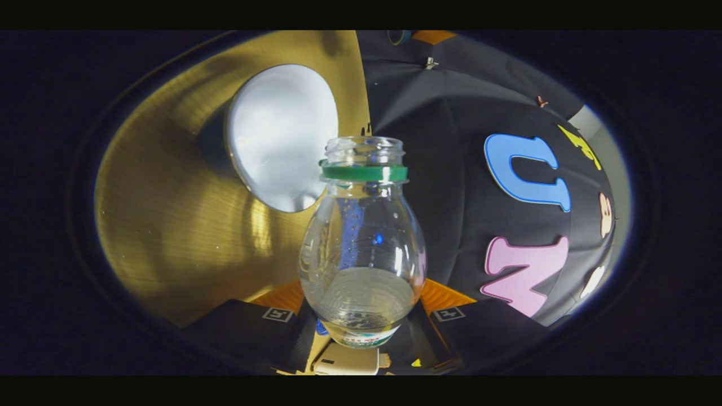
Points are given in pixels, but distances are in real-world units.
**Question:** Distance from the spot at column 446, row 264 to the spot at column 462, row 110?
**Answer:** Roughly 0.584 metres

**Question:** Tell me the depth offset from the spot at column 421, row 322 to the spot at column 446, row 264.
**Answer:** Roughly 0.333 metres

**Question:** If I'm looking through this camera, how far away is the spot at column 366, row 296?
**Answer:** Roughly 0.081 metres

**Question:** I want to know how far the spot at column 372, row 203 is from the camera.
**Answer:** Roughly 0.079 metres

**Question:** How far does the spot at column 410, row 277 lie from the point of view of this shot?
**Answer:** Roughly 0.084 metres

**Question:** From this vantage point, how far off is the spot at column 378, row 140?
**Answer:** Roughly 0.072 metres

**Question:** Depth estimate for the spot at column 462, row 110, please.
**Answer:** Roughly 0.466 metres

